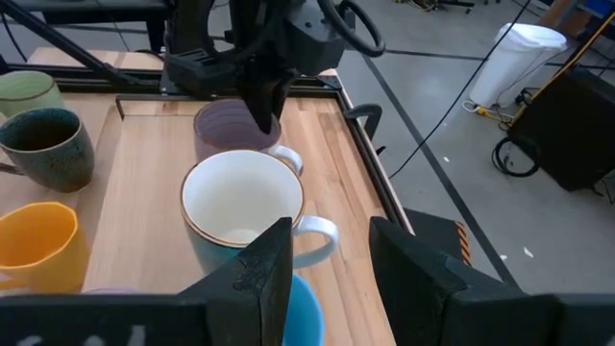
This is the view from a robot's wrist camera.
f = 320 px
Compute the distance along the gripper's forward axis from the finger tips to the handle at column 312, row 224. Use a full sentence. The handle at column 312, row 224 lies ahead of the gripper tips, along the gripper axis, by 5.1 inches.
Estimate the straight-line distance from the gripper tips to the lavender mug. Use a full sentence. The distance from the fingertips to the lavender mug is 9.6 inches.
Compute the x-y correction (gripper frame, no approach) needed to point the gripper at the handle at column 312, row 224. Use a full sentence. The sideways and vertical offset from the gripper's axis to the handle at column 312, row 224 is 0.2 inches to the left and 2.8 inches down.
